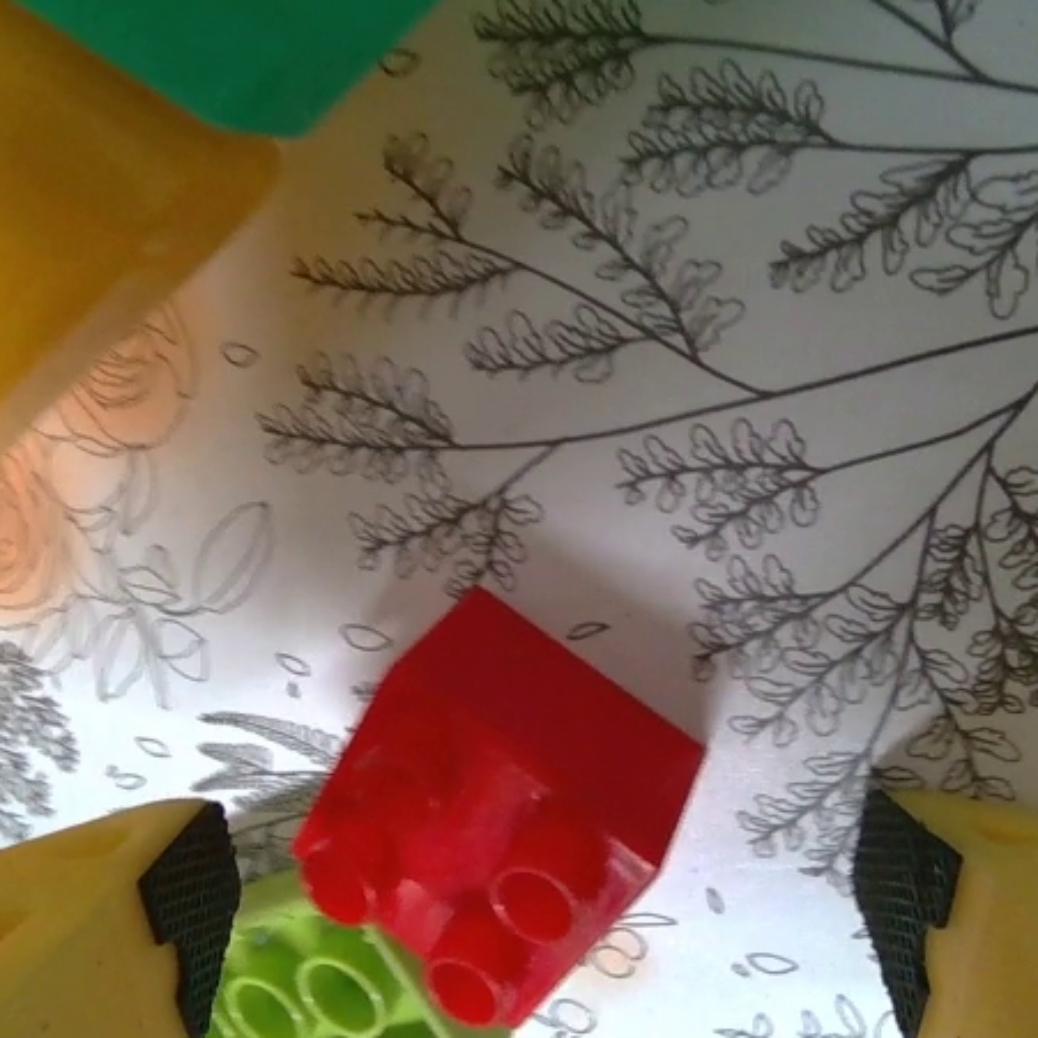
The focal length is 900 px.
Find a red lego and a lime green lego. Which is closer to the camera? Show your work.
Red lego: at (498, 829), depth ~ 9.0 cm
Lime green lego: at (314, 990), depth ~ 11.7 cm
Comparison: 9.0 < 11.7
Closer: red lego
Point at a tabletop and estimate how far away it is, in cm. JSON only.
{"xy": [901, 401], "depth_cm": 7.8}
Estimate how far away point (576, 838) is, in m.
0.087
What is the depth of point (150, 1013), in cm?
7.5
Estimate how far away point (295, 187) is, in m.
0.094
